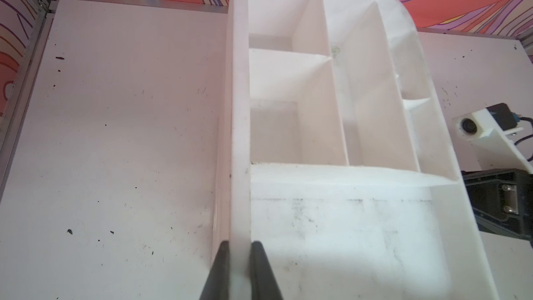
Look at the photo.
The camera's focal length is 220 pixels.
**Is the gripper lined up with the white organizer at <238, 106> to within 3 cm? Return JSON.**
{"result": false}

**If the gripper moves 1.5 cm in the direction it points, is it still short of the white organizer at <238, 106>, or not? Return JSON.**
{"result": true}

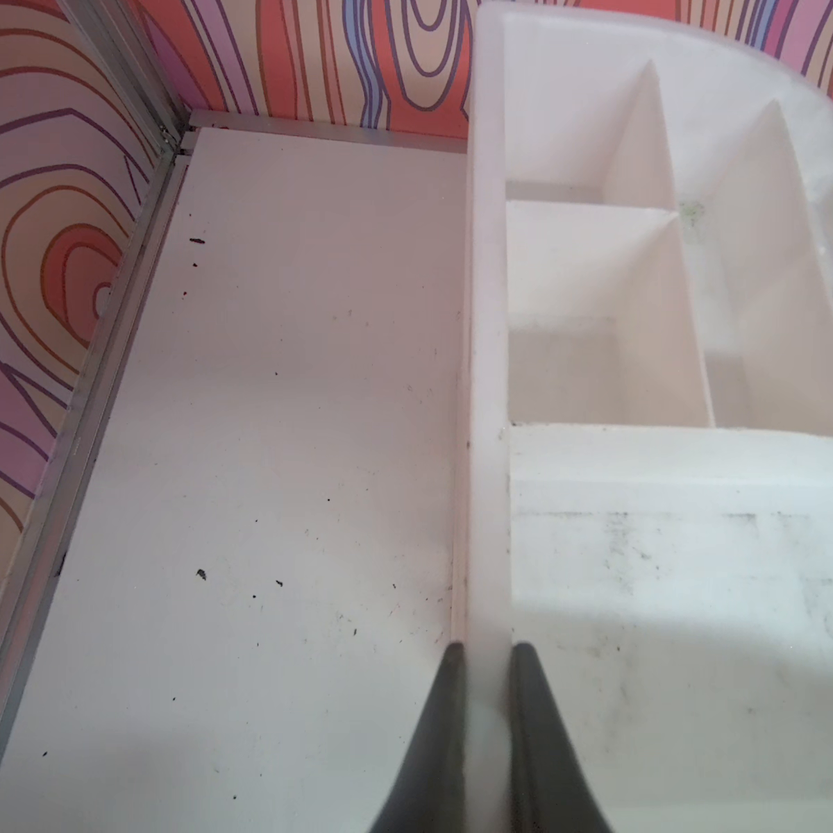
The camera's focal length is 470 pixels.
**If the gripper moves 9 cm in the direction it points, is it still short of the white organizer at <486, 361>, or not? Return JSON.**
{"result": false}

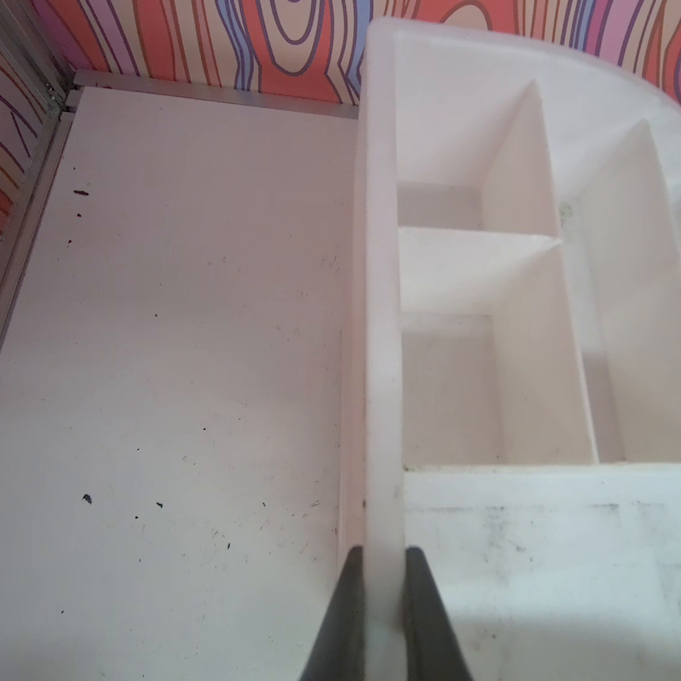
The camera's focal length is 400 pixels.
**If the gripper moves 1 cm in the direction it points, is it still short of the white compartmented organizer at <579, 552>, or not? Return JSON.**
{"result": true}

